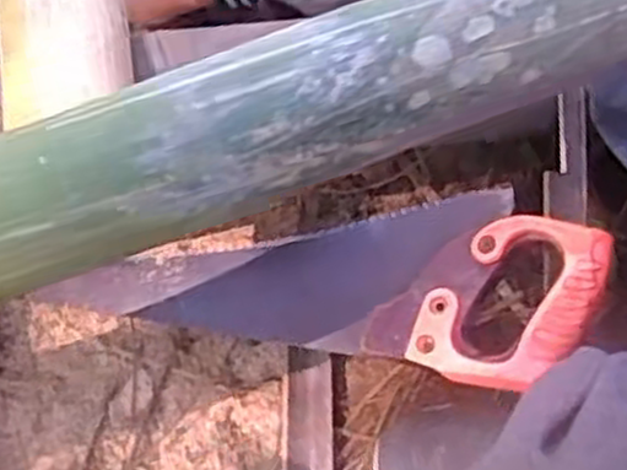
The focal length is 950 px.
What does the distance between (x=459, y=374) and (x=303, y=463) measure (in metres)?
0.16

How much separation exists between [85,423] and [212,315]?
0.421 feet

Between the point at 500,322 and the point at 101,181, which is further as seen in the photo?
the point at 500,322

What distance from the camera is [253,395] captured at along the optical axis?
0.72m

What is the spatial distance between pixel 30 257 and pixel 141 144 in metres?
0.07

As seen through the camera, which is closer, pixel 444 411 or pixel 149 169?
pixel 149 169

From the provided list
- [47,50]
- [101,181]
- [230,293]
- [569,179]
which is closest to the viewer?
[101,181]

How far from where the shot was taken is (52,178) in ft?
1.43

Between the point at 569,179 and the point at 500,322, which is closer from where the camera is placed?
the point at 569,179

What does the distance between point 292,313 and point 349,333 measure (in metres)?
0.05

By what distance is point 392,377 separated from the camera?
2.348 ft

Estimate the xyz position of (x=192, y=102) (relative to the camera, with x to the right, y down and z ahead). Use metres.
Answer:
(-0.055, -0.060, 0.438)

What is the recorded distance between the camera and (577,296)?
0.58 m

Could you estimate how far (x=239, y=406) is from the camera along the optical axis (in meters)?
0.72

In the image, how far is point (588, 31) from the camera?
434 mm

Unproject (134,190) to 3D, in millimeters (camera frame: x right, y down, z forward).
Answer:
(-81, -20, 440)

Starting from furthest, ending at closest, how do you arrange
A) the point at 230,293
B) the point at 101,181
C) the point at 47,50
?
1. the point at 230,293
2. the point at 47,50
3. the point at 101,181

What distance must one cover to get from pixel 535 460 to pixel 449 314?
1.038 ft

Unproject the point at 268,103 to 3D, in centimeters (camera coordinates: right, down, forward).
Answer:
(-2.0, -5.9, 43.5)

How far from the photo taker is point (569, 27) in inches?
17.03

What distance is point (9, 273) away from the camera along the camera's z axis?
0.45m

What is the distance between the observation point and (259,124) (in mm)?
435

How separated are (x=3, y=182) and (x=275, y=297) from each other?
27.5 centimetres
